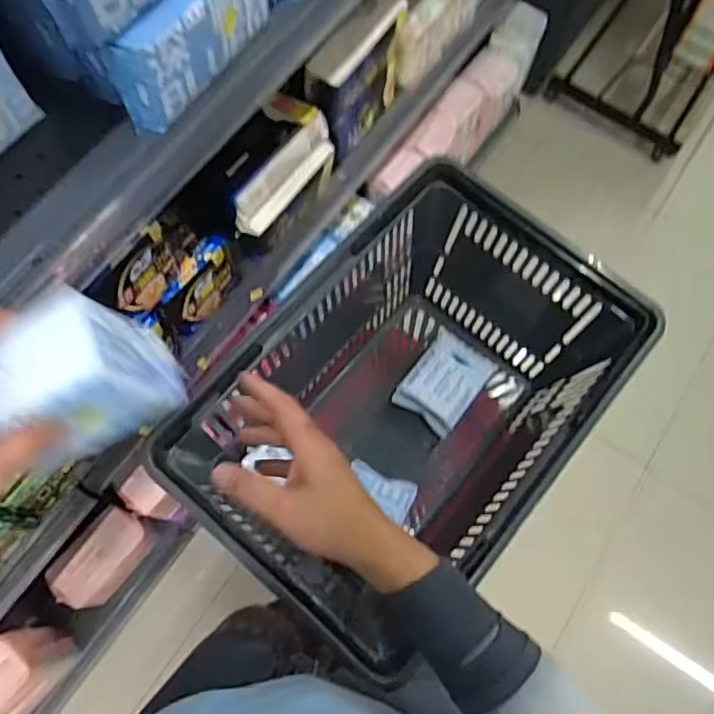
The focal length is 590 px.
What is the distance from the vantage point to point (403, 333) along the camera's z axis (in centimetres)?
87.3

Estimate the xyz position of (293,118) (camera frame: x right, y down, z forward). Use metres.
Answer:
(-0.080, -0.299, 0.743)

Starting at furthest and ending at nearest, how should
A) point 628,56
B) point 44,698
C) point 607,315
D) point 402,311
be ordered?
point 628,56, point 44,698, point 402,311, point 607,315

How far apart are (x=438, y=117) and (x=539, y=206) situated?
29.91 inches

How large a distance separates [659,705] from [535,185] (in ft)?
4.31

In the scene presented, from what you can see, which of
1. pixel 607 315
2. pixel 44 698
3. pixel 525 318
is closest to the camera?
pixel 607 315

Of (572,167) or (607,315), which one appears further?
(572,167)

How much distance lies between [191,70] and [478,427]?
58.8 centimetres

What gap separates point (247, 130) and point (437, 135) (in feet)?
1.52

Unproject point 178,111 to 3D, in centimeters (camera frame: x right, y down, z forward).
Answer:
(-15.0, -20.7, 49.9)

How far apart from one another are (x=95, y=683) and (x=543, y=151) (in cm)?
167.3

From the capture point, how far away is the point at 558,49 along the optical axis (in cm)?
153.9

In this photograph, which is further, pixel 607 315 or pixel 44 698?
pixel 44 698

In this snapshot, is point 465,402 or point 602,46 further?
point 602,46

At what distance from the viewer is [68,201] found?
47.8 centimetres

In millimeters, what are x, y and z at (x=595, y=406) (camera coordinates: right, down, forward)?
(242, 50, 603)

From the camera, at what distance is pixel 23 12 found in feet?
1.50

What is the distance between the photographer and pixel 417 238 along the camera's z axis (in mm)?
778

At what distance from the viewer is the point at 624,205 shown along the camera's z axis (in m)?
1.50

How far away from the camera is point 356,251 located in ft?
2.16

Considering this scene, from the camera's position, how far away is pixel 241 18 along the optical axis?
0.50 meters

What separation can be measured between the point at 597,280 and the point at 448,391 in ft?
0.78

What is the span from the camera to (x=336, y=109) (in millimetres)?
774
